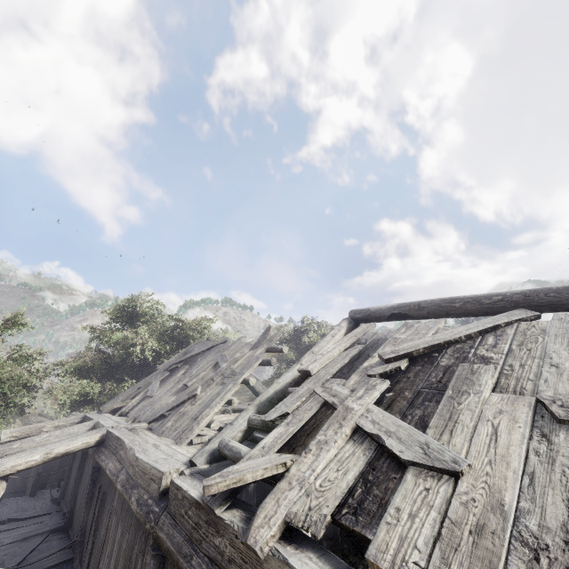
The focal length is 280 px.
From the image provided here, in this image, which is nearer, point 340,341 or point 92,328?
point 340,341

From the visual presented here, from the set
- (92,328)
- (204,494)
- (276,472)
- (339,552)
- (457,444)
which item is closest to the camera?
(457,444)

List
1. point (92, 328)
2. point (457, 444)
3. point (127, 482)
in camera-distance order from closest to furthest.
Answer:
point (457, 444) < point (127, 482) < point (92, 328)

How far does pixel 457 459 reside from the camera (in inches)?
96.3

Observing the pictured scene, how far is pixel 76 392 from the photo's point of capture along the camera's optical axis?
1403 centimetres

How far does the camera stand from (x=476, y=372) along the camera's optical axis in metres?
3.43

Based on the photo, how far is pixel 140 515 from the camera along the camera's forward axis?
4531mm

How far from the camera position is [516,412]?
276cm

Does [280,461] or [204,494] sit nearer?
[204,494]

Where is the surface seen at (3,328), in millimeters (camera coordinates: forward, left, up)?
(16125, 15949, -2494)

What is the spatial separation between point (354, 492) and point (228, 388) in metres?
5.56

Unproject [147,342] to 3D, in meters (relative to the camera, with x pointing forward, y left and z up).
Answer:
(17.48, 8.44, -3.58)

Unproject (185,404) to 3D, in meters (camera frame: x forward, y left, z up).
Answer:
(8.22, 2.86, -3.48)

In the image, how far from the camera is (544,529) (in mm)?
1847

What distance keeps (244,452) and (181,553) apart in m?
1.23

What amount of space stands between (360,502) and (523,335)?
11.0 ft

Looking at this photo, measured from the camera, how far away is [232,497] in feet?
10.3

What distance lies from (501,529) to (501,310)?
4278mm

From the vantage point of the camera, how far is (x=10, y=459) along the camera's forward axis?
647 cm

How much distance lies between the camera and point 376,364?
4.80 metres

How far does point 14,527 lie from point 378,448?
12.3 meters

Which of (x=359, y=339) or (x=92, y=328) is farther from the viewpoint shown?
(x=92, y=328)

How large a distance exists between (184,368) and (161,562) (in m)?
7.74
